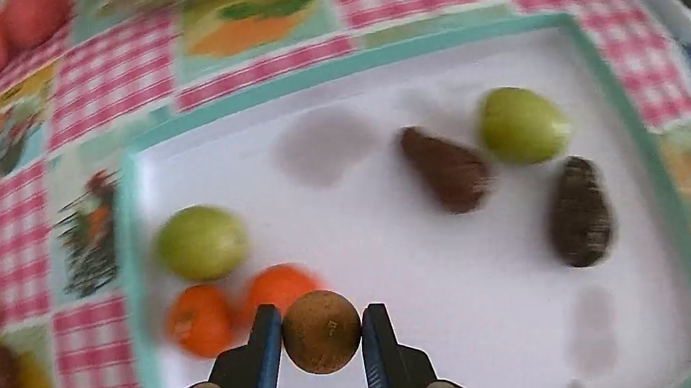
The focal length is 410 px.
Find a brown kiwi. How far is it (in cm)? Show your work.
Pixel: (320, 326)
Edge pixels: (321, 290), (321, 374)
Apparent size = 374 - 290 = 84 px
Actual size ≈ 2.6 cm
Distance from the camera = focal length * actual size / apparent size = 410 * 2.6 / 84 = 12.7 cm
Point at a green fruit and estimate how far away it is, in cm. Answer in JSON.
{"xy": [525, 129], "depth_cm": 17.8}
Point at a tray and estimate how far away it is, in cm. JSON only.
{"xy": [610, 341], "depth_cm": 16.5}
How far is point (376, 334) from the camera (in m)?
0.10
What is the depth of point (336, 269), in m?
0.20
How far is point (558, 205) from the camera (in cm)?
17.1
